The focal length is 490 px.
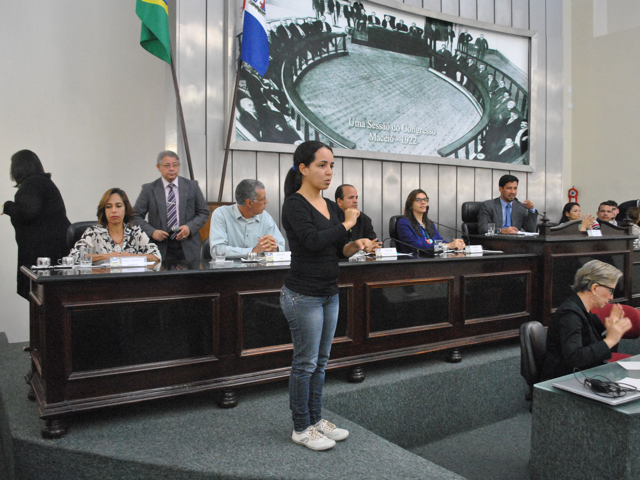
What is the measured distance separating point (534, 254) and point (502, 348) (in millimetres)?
696

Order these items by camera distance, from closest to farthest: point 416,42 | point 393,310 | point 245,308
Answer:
point 245,308 → point 393,310 → point 416,42

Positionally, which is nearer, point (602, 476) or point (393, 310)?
point (602, 476)

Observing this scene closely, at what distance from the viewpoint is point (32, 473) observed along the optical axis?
1.89 meters

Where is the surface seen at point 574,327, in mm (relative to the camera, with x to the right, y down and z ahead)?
(1127, 387, 2141)

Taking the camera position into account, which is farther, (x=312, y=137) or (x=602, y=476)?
(x=312, y=137)

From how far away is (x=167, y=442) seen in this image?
191 cm

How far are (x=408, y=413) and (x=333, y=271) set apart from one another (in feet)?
4.42

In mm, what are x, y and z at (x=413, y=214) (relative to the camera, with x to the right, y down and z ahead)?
(713, -191, 3708)

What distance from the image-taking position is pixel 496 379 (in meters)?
3.08

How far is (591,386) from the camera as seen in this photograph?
5.52ft

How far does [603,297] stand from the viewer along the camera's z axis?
220cm

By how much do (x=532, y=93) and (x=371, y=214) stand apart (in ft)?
8.64

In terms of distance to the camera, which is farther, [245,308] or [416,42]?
[416,42]

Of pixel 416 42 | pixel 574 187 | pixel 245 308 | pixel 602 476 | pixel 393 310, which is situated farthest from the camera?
pixel 574 187

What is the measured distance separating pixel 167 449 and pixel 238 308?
0.68 meters

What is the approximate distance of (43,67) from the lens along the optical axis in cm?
414

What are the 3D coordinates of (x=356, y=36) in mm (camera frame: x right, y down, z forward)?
(348, -1921, 4617)

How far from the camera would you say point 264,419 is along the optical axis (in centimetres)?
212

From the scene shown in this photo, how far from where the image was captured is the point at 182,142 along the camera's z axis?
3.85 meters

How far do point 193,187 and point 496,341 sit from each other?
2.36 meters

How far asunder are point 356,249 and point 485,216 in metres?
2.87

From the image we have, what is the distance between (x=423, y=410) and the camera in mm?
2781
